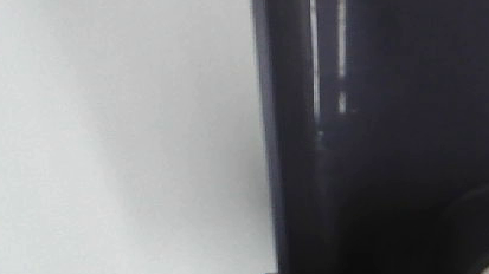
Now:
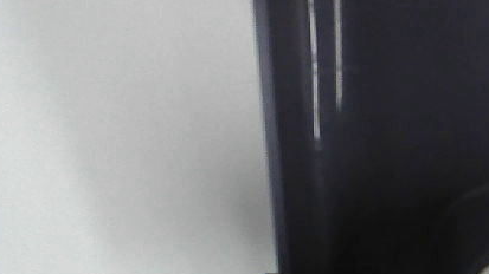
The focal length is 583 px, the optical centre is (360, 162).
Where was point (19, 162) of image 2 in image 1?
[82, 155]
